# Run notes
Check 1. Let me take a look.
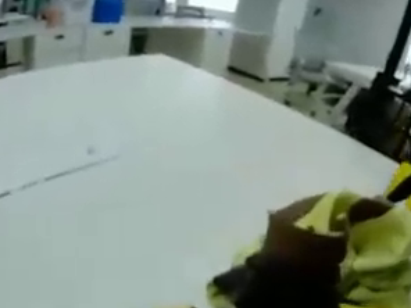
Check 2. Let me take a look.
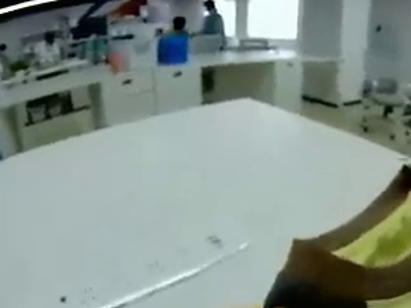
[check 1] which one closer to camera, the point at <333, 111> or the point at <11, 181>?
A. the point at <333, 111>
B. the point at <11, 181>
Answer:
B. the point at <11, 181>
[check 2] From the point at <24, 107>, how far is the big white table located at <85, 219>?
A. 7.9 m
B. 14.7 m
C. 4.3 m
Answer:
C. 4.3 m
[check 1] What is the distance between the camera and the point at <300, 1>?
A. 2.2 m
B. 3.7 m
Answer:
B. 3.7 m
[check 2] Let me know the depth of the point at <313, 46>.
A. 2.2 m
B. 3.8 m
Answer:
B. 3.8 m
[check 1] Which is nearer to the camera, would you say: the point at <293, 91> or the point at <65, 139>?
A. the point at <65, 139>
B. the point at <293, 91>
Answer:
A. the point at <65, 139>
